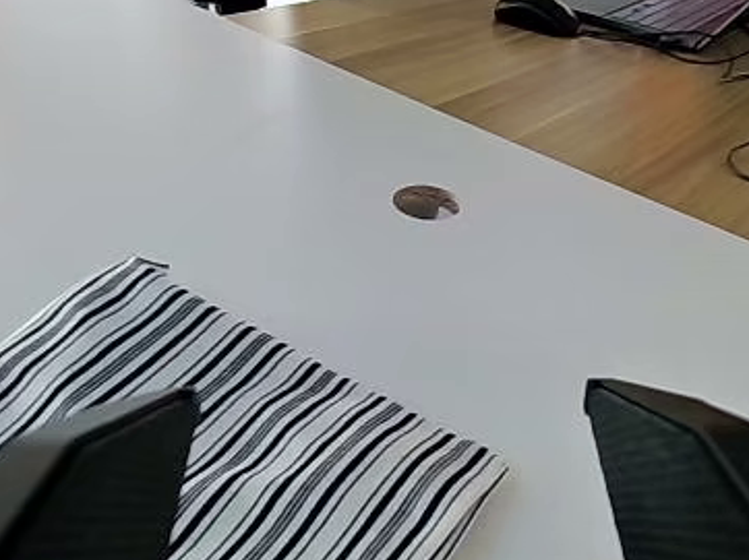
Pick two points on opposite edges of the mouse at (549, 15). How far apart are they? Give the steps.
Actual size ≈ 9.6 cm
Edge pixels: (498, 2), (580, 23)
Apparent size = √((580 - 498)² + (23 - 2)²) = 85 px
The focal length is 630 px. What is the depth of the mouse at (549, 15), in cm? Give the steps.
Depth = focal length · actual size / apparent size = 630 · 9.6 / 85 = 71.2 cm
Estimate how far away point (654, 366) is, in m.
0.31
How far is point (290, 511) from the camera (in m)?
0.24
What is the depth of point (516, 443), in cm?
27.3
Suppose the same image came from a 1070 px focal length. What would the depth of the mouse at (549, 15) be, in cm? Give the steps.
Depth = focal length · actual size / apparent size = 1070 · 9.6 / 85 = 120.8 cm
